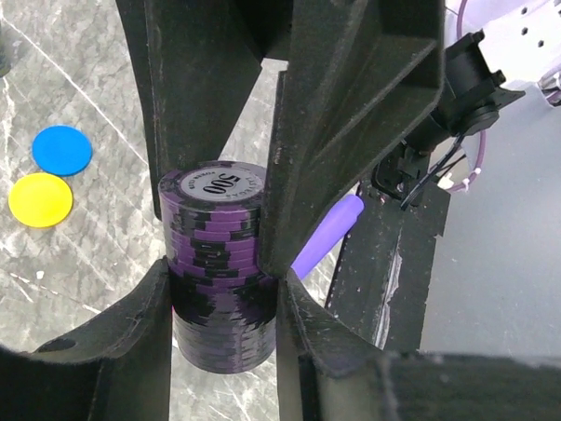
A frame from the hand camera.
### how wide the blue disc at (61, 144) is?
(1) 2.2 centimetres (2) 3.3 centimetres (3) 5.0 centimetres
3

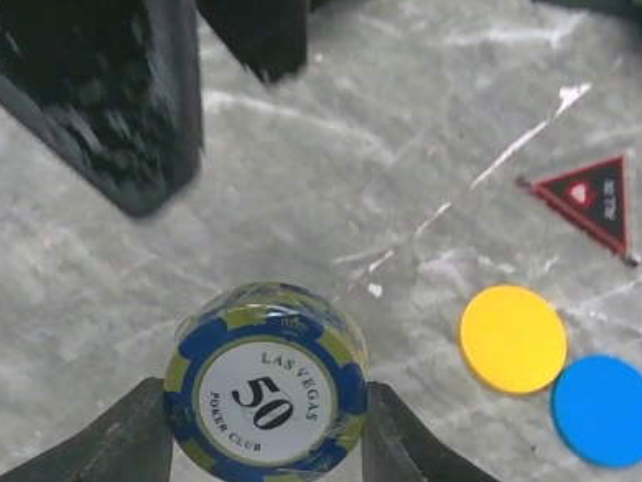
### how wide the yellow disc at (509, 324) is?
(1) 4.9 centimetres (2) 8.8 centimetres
1

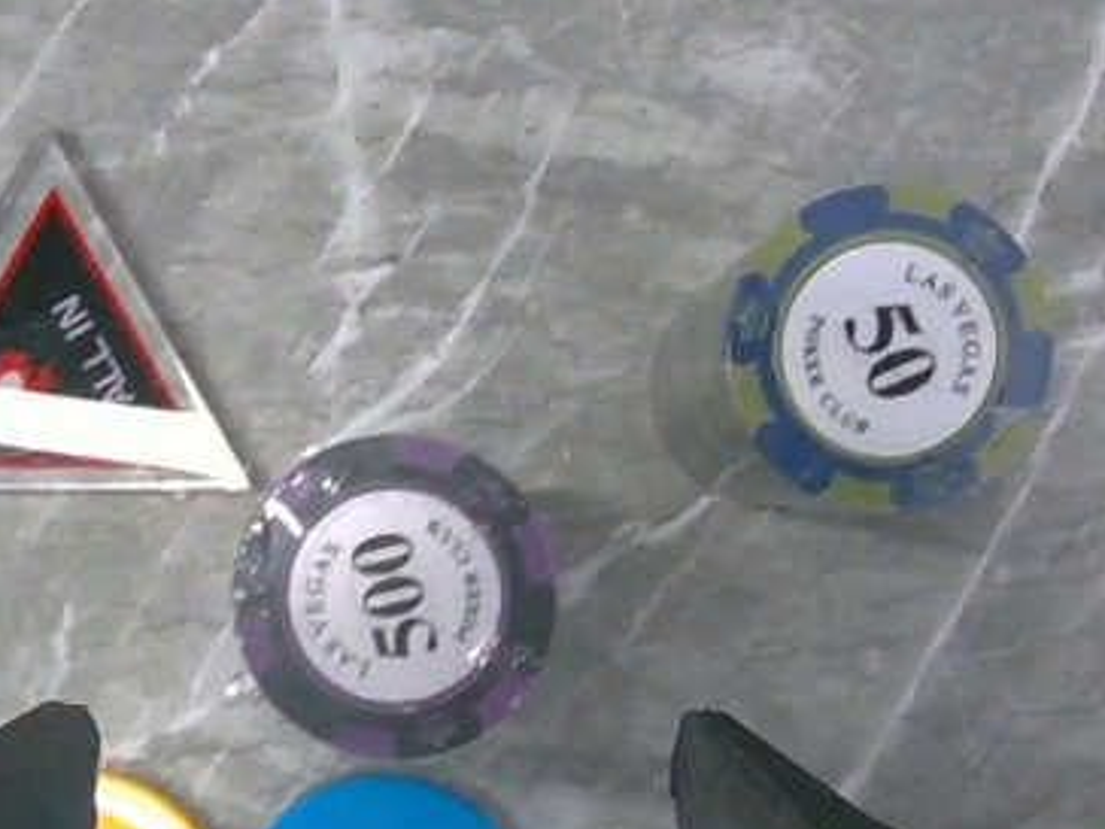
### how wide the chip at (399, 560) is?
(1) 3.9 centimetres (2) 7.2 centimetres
1

